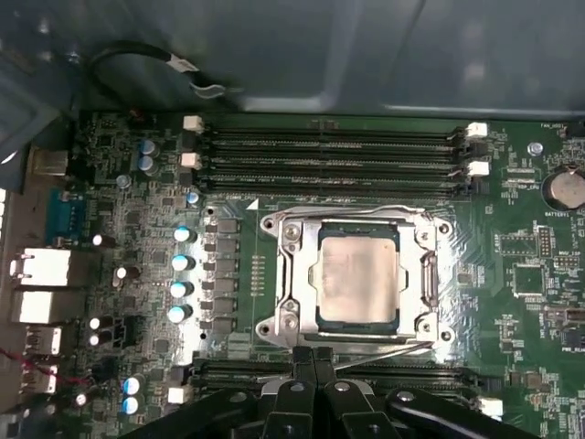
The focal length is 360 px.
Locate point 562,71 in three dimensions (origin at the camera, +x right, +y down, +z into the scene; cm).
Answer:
(12.0, -6.7, 15.9)

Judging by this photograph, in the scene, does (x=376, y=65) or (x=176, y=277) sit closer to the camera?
(x=376, y=65)

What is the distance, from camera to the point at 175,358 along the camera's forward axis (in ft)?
0.614

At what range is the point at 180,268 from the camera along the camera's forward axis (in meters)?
0.185

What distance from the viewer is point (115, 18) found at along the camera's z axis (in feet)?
0.444

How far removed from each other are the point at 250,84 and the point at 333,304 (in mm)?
119

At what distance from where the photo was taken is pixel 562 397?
0.599 ft

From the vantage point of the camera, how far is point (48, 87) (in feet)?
0.486

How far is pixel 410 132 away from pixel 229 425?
168 millimetres

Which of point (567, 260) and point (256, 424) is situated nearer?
point (256, 424)

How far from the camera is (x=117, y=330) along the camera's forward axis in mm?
180

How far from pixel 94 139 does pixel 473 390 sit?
239 mm

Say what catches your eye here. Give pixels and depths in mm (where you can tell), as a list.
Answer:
- green motherboard (512, 230): 194 mm
- thin wire lever (384, 355)

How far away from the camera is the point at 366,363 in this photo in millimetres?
184

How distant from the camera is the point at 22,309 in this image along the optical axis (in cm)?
16.4

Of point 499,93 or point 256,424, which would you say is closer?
point 256,424

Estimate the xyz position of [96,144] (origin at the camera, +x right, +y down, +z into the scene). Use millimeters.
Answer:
(-109, -45, 203)
